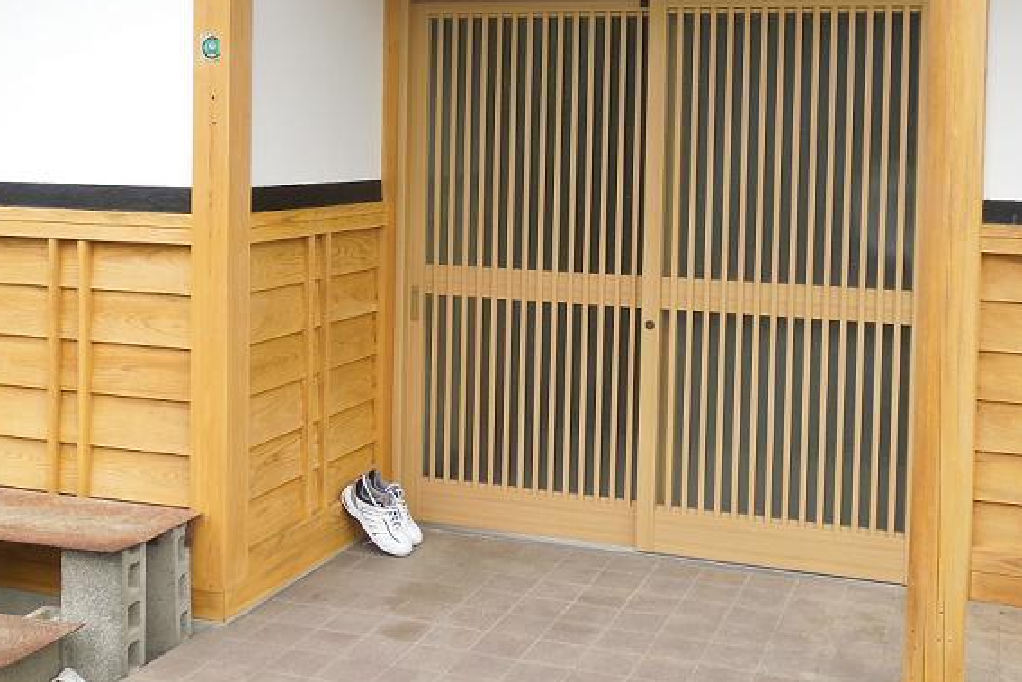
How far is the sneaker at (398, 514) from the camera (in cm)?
427.6
